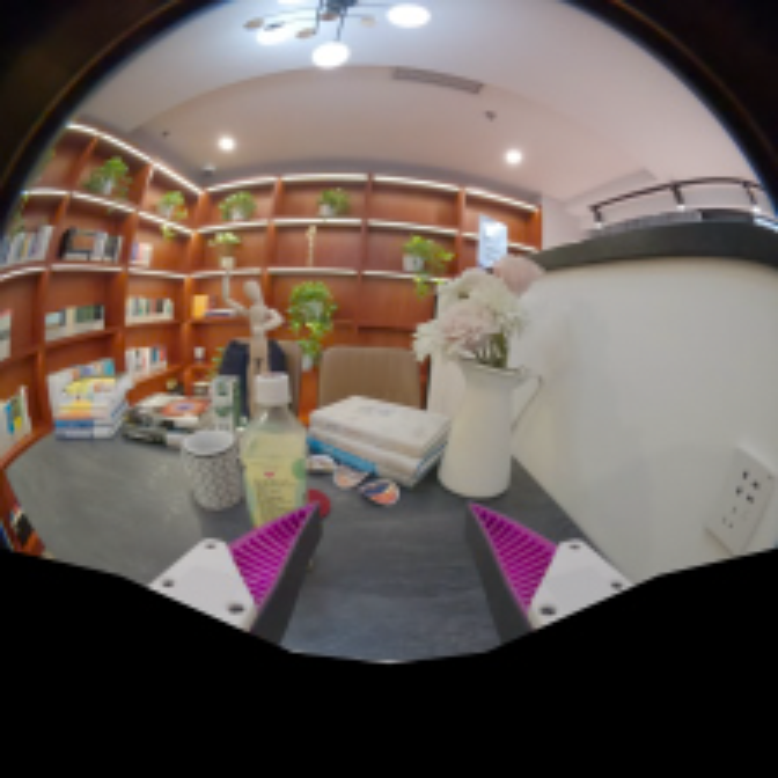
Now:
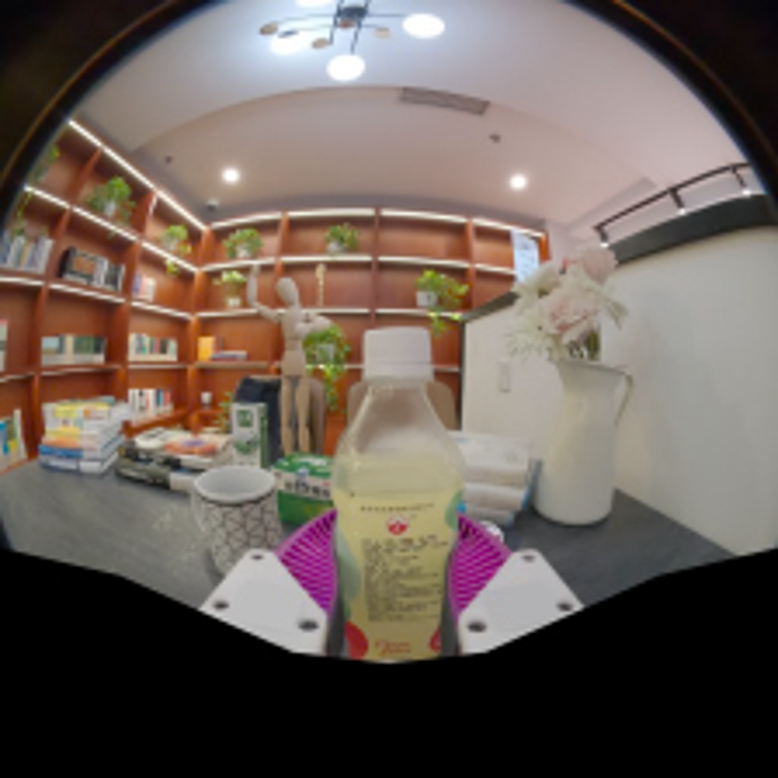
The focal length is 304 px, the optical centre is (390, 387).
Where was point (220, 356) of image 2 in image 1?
[213, 313]
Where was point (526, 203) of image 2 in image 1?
[521, 177]
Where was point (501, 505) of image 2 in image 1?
[402, 470]
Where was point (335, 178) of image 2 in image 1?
[329, 145]
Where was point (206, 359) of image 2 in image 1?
[200, 316]
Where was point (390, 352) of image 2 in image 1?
[260, 391]
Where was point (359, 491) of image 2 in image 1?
[248, 454]
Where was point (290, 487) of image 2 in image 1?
hidden
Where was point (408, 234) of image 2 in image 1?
[399, 199]
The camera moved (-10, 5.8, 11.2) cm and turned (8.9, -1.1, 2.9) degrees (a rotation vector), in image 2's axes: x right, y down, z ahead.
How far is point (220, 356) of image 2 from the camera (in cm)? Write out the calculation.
Match in image 1: (213, 313)
Lens distortion: too large to triangulate
Depth ≈ 228.6 cm
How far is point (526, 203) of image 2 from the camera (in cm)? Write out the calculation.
Match in image 1: (521, 177)
Lens distortion: too large to triangulate
Depth ≈ 214.8 cm
